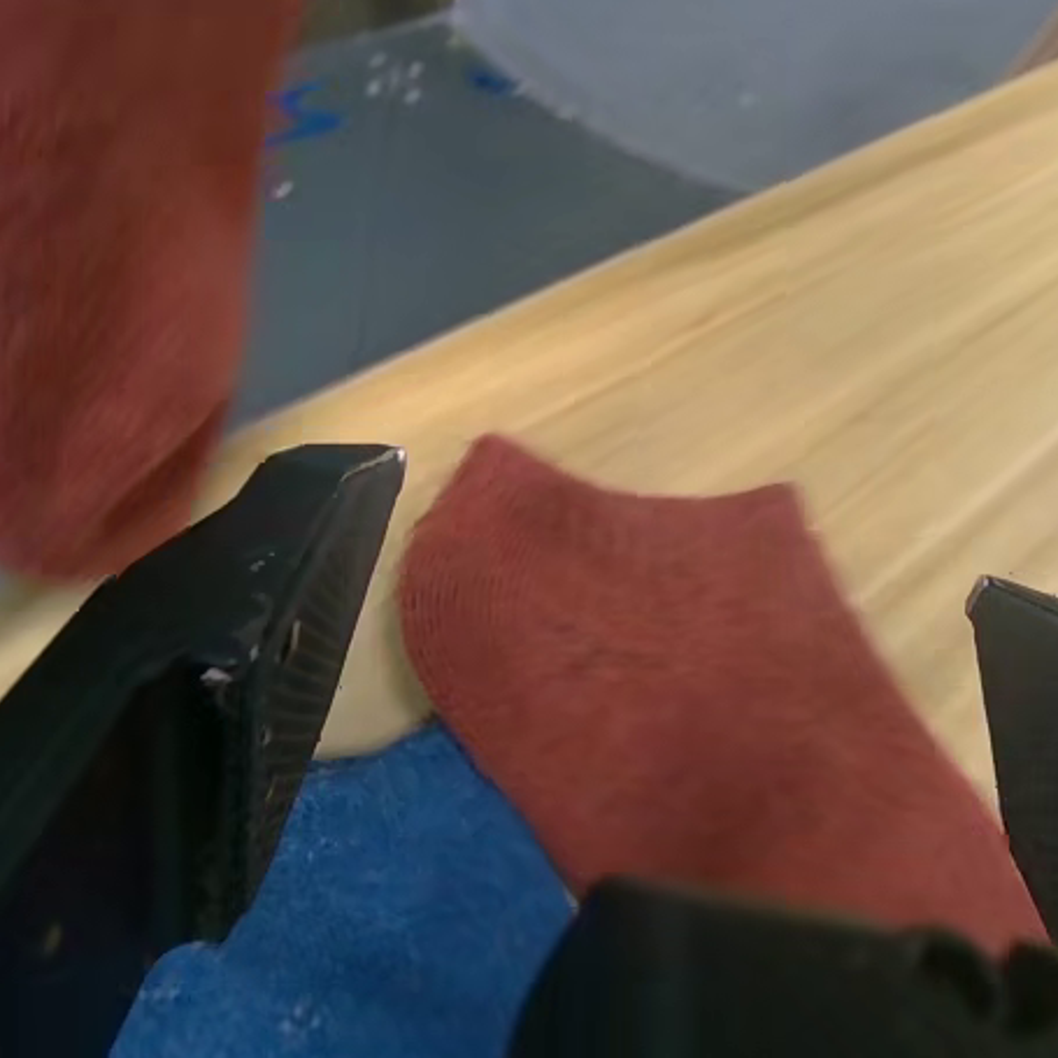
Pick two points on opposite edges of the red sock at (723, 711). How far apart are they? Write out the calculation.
Physical span ≈ 7.5 cm
Edges: (534, 826), (858, 630)
Apparent span = √((858 − 534)² + (826 − 630)²) = 379 px
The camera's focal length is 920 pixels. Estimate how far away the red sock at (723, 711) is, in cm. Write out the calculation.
Distance = focal length × physical span / apparent span = 920 × 7.5 / 379 = 18.2 cm
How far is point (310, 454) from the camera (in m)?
0.088
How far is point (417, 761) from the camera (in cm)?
16.0
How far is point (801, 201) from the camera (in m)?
0.236
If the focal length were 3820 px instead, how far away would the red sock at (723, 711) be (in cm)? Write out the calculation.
Distance = focal length × physical span / apparent span = 3820 × 7.5 / 379 = 75.6 cm
